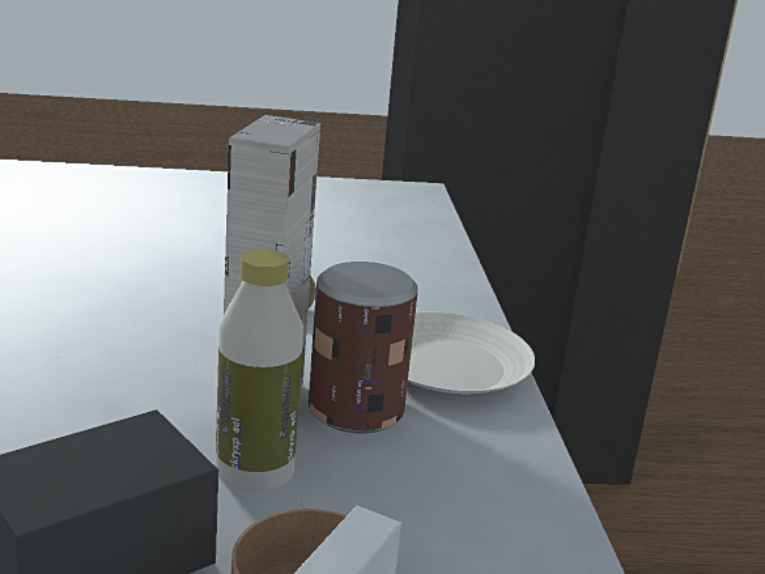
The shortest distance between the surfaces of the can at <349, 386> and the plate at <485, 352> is 0.5 centimetres.
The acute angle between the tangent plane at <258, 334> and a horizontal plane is 65°.
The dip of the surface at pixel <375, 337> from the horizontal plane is 90°.
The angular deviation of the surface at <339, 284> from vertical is 88°.
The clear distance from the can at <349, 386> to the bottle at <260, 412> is 4.6 centimetres.
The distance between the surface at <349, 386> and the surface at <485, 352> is 19.2 centimetres.
